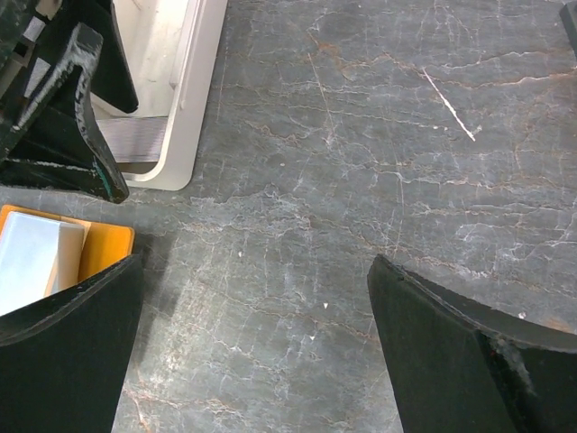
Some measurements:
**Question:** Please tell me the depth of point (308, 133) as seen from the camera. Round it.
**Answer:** About 30 cm

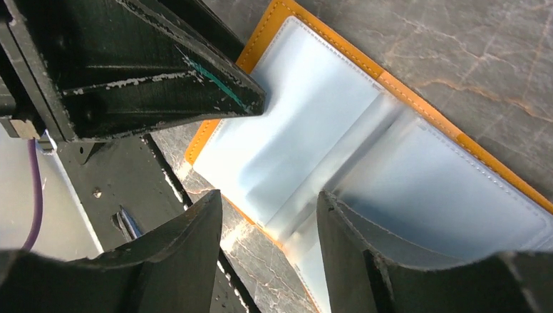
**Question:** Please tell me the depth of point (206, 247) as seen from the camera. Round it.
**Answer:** About 11 cm

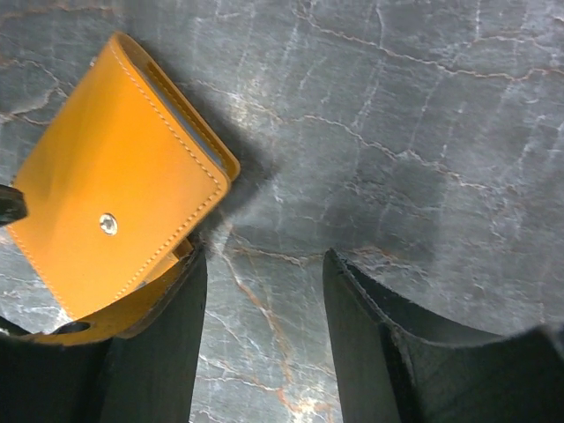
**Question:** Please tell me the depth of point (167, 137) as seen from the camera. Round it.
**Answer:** About 13 cm

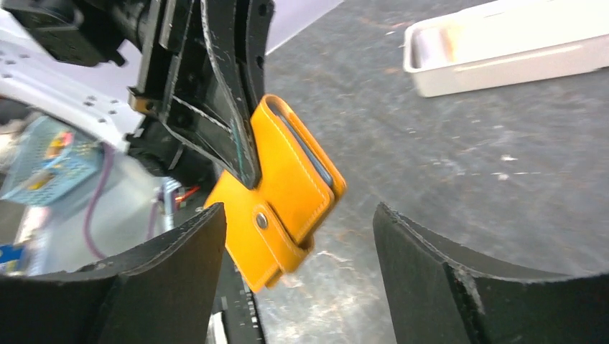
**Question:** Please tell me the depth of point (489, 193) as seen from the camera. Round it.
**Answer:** About 34 cm

